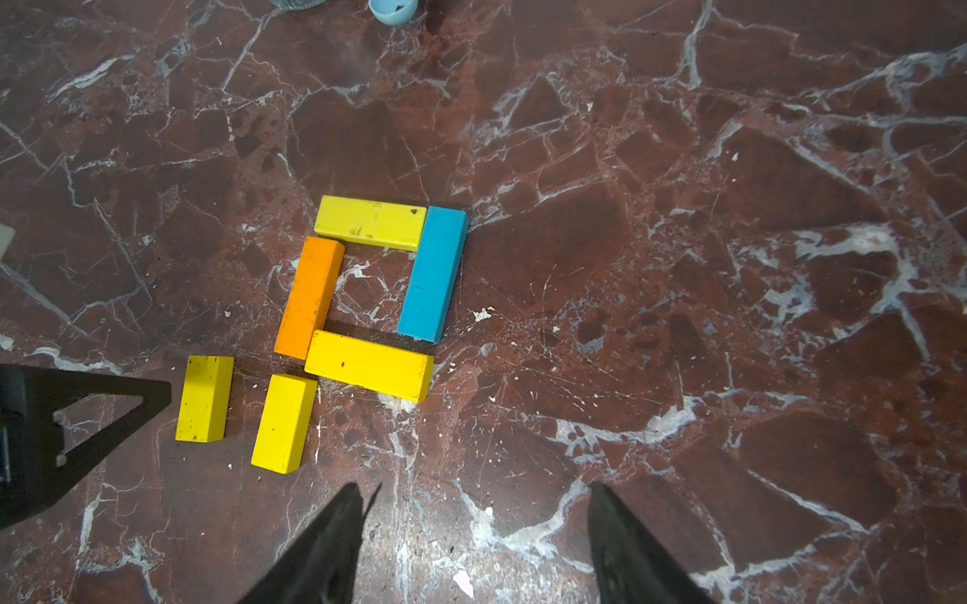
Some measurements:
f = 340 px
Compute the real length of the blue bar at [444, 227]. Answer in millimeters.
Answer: 90 mm
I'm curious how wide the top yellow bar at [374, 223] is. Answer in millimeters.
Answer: 32 mm
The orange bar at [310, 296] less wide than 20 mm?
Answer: no
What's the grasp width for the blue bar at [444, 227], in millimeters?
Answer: 32 mm
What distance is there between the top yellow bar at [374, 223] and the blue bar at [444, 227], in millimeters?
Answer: 56 mm
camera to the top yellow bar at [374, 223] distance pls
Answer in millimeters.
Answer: 258 mm
